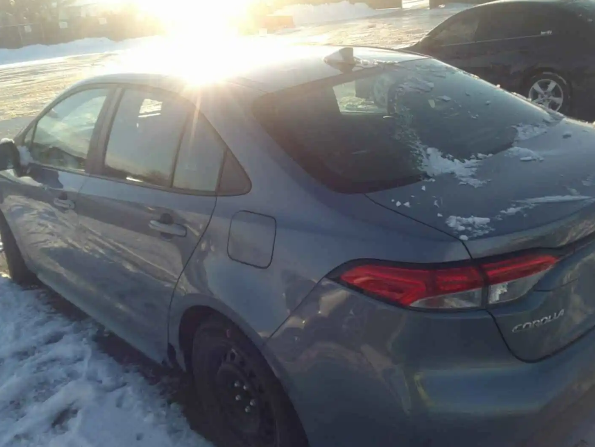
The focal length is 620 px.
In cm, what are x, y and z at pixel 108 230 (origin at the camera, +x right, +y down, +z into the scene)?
(-96, 4, 319)

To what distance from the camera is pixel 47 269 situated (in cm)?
414

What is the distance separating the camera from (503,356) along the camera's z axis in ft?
6.27

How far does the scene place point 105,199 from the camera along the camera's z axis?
3188mm

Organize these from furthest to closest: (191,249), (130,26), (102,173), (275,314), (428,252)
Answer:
(130,26), (102,173), (191,249), (275,314), (428,252)

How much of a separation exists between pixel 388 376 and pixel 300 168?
83 cm

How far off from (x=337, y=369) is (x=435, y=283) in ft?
1.50

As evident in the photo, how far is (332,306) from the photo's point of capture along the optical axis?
2.04 metres

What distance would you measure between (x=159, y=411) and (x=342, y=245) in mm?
1680

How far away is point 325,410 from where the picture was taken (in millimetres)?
2133

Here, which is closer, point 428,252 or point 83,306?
point 428,252

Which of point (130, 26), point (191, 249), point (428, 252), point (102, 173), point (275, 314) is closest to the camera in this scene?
point (428, 252)

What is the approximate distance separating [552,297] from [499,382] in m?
0.33

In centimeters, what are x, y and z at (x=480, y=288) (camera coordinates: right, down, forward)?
(56, 20, 188)

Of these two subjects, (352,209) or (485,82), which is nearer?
(352,209)

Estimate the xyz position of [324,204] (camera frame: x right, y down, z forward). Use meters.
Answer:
(0.09, -0.07, 2.14)

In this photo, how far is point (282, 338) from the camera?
2.19 metres

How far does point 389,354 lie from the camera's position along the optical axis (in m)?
1.92

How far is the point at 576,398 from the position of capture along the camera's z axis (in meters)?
2.03

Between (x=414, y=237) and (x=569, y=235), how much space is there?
0.53 m

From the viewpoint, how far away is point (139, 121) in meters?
3.16

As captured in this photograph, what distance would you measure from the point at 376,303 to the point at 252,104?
1110 millimetres
